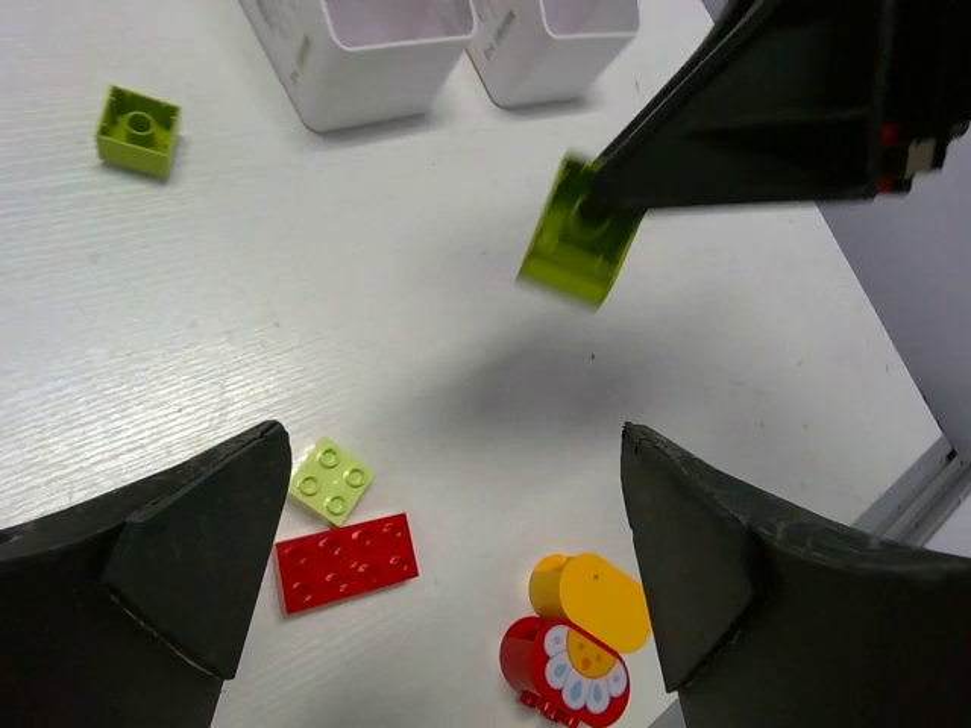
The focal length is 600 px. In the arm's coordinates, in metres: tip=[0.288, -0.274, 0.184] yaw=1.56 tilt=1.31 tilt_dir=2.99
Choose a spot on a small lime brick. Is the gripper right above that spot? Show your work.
Small lime brick: at (331, 478)
Where the gripper would land: (310, 517)
Error right in the picture ≈ 0.008 m
Error up in the picture ≈ 0.018 m
Picture right, in the arm's axes = (cos(yaw), sin(yaw)) = (cos(1.56), sin(1.56)) = (0.011, 1.000)
Picture up, in the arm's axes = (-sin(yaw), cos(yaw)) = (-1.000, 0.011)
Move = error right × picture right + error up × picture up = 0.008 × (0.011, 1.000) + 0.018 × (-1.000, 0.011) = (-0.018, 0.008) m
Target = tip + move = (0.288, -0.274) + (-0.018, 0.008) = (0.270, -0.266) m
Length of the move = √((-0.018)² + 0.008²) = 0.01970 m
Lined up (within 0.02 m)? 0.01970 < 0.02, so yes
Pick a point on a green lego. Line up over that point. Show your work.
Green lego: at (137, 135)
Where the gripper would land: (310, 517)
Error right in the picture ≈ -0.106 m
Error up in the picture ≈ 0.174 m
Picture right, in the arm's axes = (cos(yaw), sin(yaw)) = (cos(1.56), sin(1.56)) = (0.011, 1.000)
Picture up, in the arm's axes = (-sin(yaw), cos(yaw)) = (-1.000, 0.011)
Move = error right × picture right + error up × picture up = -0.106 × (0.011, 1.000) + 0.174 × (-1.000, 0.011) = (-0.175, -0.104) m
Target = tip + move = (0.288, -0.274) + (-0.175, -0.104) = (0.113, -0.378) m
Length of the move = √((-0.175)² + (-0.104)²) = 0.204 m
Lined up before moving (within 0.02 m)? 0.204 ≥ 0.02, so no
